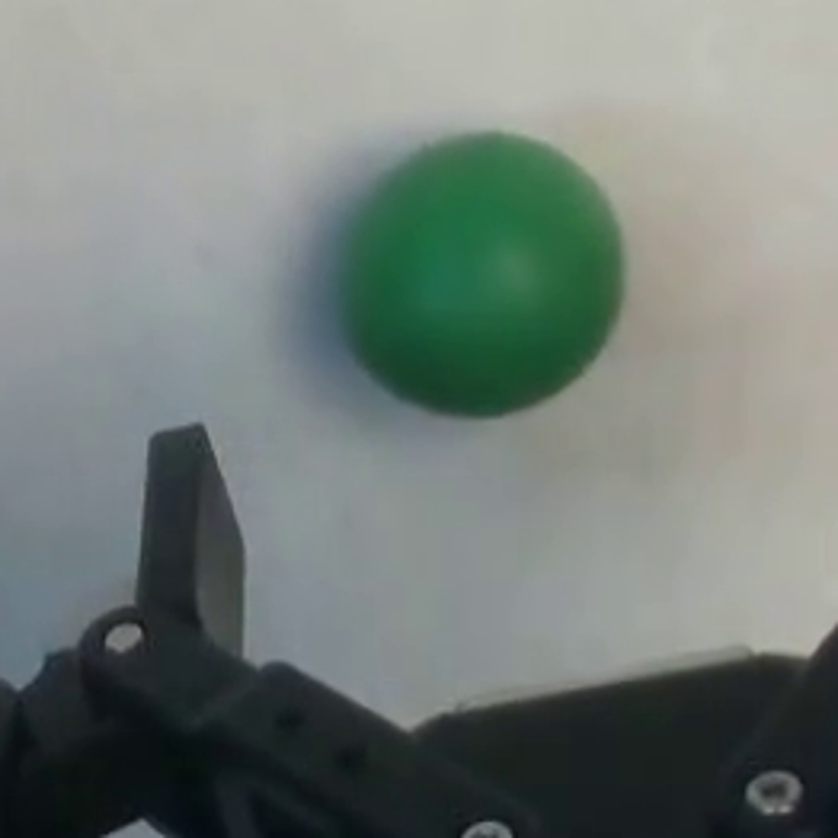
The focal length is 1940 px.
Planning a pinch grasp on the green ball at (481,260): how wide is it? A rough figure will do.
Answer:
4 centimetres
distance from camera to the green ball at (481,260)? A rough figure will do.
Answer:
28 centimetres
